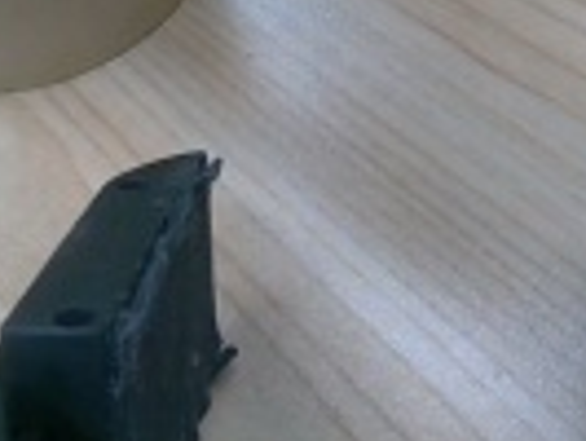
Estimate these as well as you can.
nearest to cam (the spot at (152,222)|the spot at (522,125))	the spot at (152,222)
the spot at (46,99) distance from viewpoint	0.13 metres
the spot at (544,227) depth from viewpoint	0.11 metres
the spot at (240,2) depth	0.13 metres
distance camera to the spot at (262,68)	0.13 metres
the spot at (257,209) z distance from camera	0.12 metres
